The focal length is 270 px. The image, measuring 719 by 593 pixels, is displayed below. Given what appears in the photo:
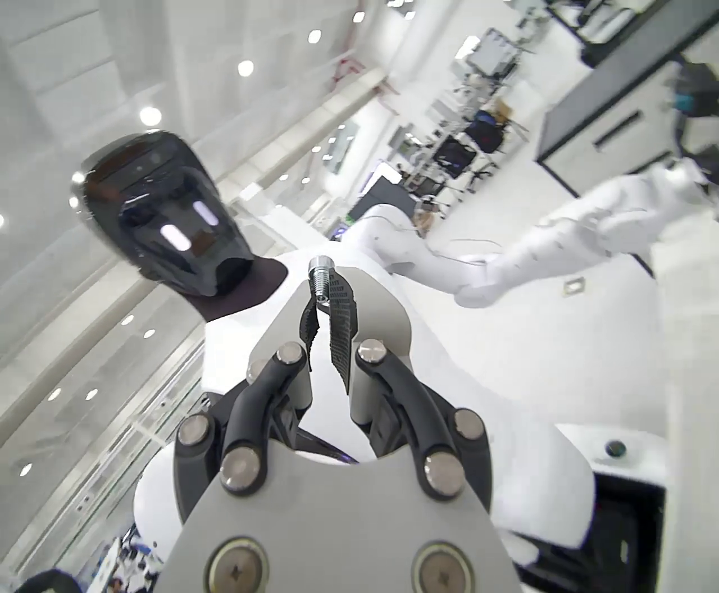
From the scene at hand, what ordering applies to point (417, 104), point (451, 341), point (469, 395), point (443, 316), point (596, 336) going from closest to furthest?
1. point (469, 395)
2. point (596, 336)
3. point (451, 341)
4. point (443, 316)
5. point (417, 104)

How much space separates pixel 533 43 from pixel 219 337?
19.917 ft

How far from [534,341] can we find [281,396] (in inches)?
68.00

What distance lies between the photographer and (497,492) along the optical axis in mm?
354

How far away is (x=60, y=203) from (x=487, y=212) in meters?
5.262

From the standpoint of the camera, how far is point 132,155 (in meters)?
0.299

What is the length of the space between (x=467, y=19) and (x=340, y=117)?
299.0cm

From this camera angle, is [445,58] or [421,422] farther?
[445,58]

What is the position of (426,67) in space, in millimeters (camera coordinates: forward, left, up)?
(5575, -1705, 4696)

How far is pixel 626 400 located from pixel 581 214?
36.74 inches

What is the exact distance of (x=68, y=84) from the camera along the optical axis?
8.157ft

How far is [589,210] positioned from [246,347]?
0.511 meters

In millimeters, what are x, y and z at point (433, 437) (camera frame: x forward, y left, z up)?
(64, -21, -37)

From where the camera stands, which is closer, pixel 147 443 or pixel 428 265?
pixel 428 265

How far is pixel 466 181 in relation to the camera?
370.4 cm

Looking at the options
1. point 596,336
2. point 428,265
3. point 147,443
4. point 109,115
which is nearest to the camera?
point 428,265

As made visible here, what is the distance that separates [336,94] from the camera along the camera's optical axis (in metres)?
6.070

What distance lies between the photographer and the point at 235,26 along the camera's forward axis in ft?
11.532

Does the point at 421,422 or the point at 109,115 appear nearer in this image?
the point at 421,422

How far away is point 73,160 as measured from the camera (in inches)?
117.69

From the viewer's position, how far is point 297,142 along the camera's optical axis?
5.454 metres

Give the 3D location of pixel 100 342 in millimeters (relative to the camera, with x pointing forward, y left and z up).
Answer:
(4250, 3982, -915)

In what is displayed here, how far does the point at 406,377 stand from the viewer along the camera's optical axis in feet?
0.262
